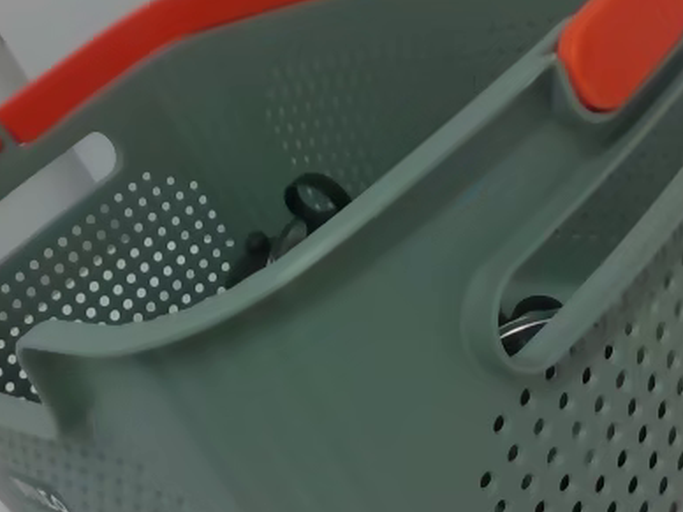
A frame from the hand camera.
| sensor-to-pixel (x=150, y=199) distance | 56.6 centimetres. |
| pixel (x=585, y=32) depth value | 24.6 centimetres. |
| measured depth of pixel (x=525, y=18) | 42.4 centimetres. |
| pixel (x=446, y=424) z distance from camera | 24.6 centimetres. |
